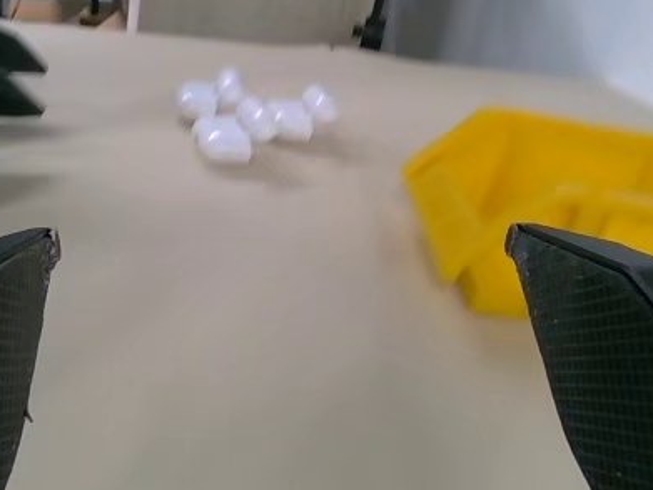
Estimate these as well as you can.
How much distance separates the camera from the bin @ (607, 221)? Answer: approximately 31.4 cm
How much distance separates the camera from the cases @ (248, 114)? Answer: approximately 46.1 cm
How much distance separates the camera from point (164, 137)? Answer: approximately 45.0 cm
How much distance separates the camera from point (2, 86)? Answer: approximately 35.4 cm
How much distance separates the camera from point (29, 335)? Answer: approximately 8.6 cm
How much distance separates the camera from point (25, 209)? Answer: approximately 33.0 cm
